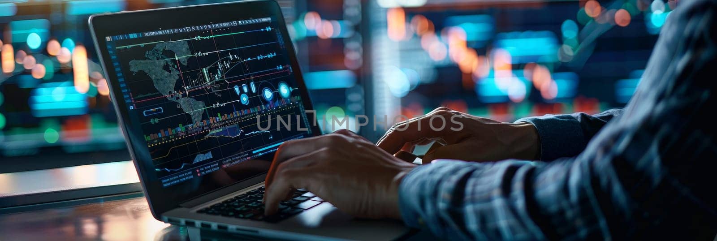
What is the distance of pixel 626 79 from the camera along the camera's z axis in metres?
3.42

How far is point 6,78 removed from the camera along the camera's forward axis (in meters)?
2.46

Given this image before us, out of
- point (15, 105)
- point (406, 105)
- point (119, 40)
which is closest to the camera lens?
point (119, 40)

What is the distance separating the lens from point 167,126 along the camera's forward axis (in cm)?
73

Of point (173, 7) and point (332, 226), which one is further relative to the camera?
point (173, 7)

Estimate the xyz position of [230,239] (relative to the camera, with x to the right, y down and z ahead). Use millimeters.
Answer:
(-145, 135, 626)

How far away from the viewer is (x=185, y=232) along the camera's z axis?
681 millimetres

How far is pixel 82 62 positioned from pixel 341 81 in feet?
4.39

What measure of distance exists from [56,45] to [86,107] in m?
0.32

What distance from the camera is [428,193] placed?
0.56 meters

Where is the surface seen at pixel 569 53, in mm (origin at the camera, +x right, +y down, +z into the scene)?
(1256, -396, 3289)

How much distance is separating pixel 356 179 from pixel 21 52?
2.46m

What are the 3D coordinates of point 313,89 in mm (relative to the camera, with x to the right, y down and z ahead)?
(-263, -179, 3229)

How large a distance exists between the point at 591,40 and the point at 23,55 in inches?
119

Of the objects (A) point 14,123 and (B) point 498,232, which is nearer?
(B) point 498,232

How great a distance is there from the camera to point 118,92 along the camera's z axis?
0.69 meters

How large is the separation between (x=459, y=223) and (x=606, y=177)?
0.47 ft

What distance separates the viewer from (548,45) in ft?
10.7

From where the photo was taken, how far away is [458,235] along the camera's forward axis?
542 millimetres

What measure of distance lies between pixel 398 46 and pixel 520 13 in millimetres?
772

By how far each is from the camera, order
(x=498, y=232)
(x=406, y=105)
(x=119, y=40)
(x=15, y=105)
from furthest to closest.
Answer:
(x=406, y=105), (x=15, y=105), (x=119, y=40), (x=498, y=232)

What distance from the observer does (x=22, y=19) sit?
253 cm
